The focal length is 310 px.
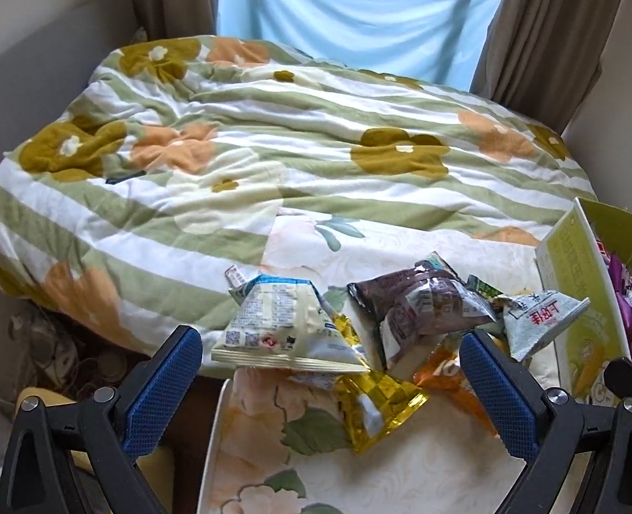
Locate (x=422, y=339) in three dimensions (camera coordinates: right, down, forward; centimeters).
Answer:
(10.7, 8.4, 29.6)

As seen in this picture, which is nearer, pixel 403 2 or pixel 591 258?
pixel 591 258

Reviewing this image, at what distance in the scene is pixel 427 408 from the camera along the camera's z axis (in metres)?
0.298

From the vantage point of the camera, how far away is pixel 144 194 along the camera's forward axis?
67.2 centimetres

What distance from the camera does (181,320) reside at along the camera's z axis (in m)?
0.576

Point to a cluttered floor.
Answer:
[65,352]

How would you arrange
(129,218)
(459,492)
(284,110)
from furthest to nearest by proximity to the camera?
1. (284,110)
2. (129,218)
3. (459,492)

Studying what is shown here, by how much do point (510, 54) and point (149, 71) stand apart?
1.440 meters

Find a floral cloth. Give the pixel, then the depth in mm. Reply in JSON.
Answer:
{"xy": [383, 479], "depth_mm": 254}

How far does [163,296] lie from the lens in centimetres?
58.6

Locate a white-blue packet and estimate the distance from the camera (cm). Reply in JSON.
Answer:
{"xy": [283, 321], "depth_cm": 24.5}

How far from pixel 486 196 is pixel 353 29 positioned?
3.200 feet

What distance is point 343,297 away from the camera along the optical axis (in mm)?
370

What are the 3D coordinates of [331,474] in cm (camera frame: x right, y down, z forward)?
(1.2, 21.8, 25.6)

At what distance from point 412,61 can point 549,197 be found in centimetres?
87.9

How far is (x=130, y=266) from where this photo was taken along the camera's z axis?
0.599 metres

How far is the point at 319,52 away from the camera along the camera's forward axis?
4.019ft

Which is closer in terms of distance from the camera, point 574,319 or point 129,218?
point 574,319

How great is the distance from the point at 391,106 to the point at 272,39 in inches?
29.05

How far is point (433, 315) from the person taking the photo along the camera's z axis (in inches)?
11.62
